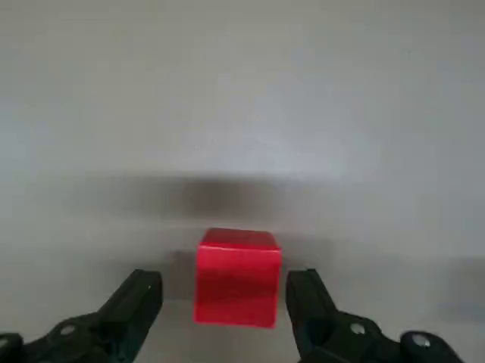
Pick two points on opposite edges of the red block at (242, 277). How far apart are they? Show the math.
Physical span ≈ 4.9 cm
Edge pixels: (195, 274), (279, 280)
Span in the image = sqrt((279 - 195)^2 + (280 - 274)^2) = 84 px
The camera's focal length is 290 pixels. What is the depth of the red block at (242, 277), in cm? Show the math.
Distance from the camera = focal length * physical span / span in the image = 290 * 4.9 / 84 = 16.9 cm
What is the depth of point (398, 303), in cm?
22.0
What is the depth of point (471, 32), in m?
0.215
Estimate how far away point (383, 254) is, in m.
0.219
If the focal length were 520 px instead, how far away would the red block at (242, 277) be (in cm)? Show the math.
Distance from the camera = focal length * physical span / span in the image = 520 * 4.9 / 84 = 30.3 cm
